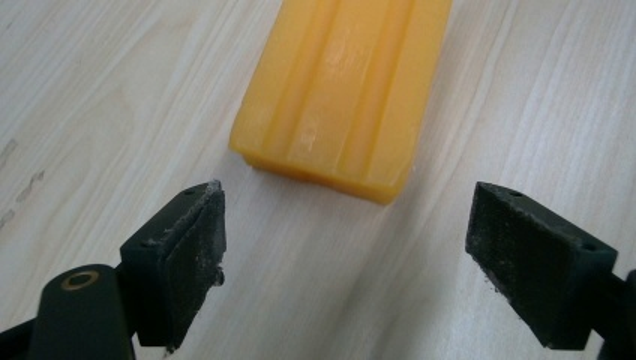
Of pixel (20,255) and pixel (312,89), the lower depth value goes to pixel (312,89).
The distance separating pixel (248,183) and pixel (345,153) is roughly 0.056 m.
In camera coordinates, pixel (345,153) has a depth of 0.121 m.
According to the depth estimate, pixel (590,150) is 0.143 m from the camera.
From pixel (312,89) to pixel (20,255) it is 0.162 m.
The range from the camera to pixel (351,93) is 0.126 m.
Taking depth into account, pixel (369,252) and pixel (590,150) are 0.108 m apart.
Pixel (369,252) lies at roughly 0.141 m from the camera.
